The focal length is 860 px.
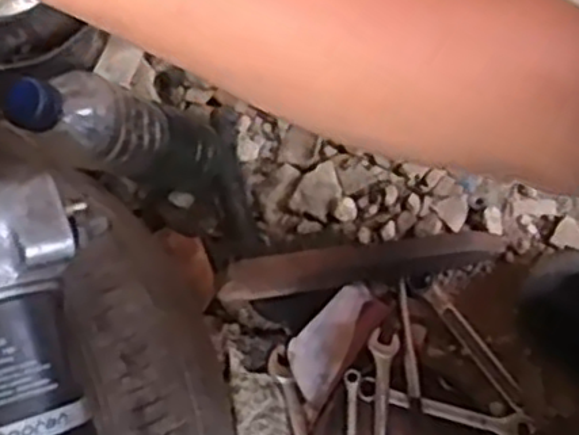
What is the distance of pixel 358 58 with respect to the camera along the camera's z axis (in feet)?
1.016

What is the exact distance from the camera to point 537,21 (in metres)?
0.311

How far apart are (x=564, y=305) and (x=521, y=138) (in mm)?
388

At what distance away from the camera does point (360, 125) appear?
0.328 metres

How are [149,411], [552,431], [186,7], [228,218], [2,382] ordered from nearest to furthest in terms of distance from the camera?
[186,7] → [2,382] → [149,411] → [552,431] → [228,218]

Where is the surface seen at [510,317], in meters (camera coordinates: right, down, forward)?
(0.180, 0.082, 0.690)

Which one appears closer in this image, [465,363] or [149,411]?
[149,411]

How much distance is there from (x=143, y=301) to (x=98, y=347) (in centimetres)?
5.0

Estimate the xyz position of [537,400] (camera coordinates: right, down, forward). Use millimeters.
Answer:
(195, 144, 661)

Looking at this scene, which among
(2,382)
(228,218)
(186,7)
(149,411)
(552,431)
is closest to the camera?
(186,7)

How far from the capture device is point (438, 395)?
0.667 m

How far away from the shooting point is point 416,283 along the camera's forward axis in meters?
0.704

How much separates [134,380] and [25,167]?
0.606 ft

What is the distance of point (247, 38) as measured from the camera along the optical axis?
307mm

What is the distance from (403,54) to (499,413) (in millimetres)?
426

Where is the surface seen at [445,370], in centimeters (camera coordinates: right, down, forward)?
(12.5, 12.3, 68.1)

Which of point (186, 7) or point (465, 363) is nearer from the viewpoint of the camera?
point (186, 7)

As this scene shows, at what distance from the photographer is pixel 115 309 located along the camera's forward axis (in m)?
0.548

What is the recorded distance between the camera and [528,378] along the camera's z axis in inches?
26.33

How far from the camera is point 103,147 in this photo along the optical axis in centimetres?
58.8

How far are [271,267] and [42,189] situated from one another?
28.4 centimetres

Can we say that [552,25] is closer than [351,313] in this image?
Yes

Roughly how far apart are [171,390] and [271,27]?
0.305m
